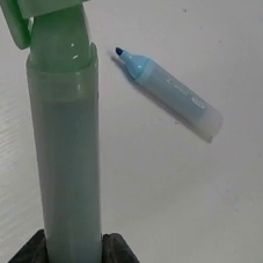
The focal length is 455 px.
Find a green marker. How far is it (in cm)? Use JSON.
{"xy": [65, 138], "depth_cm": 9.6}
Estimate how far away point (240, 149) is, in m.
0.382
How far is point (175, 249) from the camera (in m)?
0.308
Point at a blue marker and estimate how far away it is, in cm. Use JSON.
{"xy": [169, 97], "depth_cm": 35.2}
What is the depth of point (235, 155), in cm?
37.6
